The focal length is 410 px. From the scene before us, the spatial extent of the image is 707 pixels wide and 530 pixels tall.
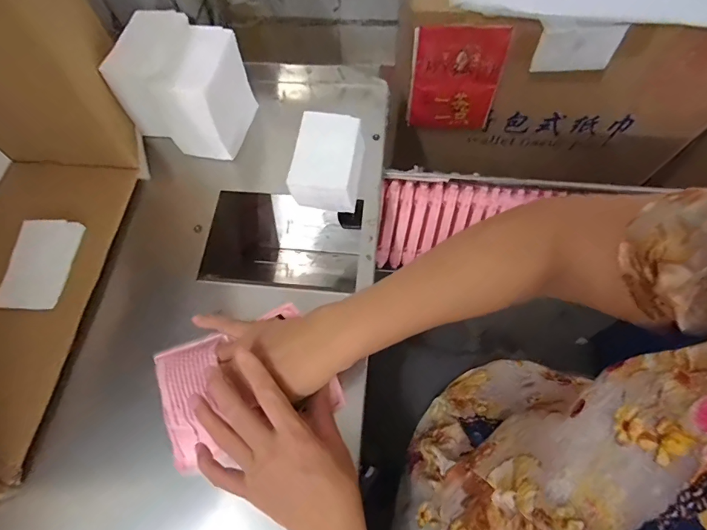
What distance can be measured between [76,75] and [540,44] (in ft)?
1.817

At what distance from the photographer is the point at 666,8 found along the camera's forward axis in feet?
2.056

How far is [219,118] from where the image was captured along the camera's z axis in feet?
1.499

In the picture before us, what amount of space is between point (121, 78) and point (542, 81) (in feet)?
1.849

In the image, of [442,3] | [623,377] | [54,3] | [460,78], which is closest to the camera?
[623,377]

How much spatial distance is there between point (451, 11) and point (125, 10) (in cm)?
67.9

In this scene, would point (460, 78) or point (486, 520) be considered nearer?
point (486, 520)

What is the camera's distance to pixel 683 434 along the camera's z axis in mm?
184

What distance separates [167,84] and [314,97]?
0.202 meters

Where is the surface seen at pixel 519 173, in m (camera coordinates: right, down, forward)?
(0.320, -0.176, 0.793)

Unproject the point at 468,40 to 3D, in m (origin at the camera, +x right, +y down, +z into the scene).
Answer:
(0.152, -0.297, 0.542)

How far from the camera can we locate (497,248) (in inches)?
12.53

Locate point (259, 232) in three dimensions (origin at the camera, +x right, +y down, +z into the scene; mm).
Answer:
(-145, -50, 623)

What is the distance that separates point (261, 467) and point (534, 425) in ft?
0.687

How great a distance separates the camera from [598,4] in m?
0.694

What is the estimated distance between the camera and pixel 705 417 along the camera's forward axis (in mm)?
184

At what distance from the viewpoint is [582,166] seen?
74.6 centimetres

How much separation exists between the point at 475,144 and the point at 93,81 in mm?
600

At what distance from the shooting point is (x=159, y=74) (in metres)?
0.429

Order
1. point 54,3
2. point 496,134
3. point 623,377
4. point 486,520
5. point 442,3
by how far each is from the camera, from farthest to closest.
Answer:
point 496,134, point 442,3, point 54,3, point 486,520, point 623,377

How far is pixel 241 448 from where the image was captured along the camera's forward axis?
1.064 ft

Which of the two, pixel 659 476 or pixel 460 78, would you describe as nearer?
pixel 659 476

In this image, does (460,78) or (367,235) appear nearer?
(367,235)
